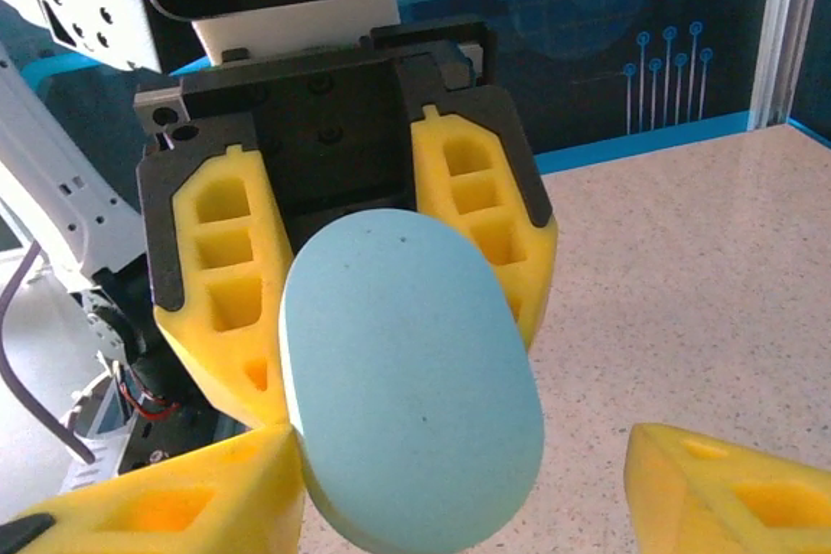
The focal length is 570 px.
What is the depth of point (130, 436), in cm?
47.3
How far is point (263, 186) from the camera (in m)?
0.124
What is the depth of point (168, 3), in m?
0.112
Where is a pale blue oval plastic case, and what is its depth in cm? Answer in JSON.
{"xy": [411, 397], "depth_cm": 8.7}
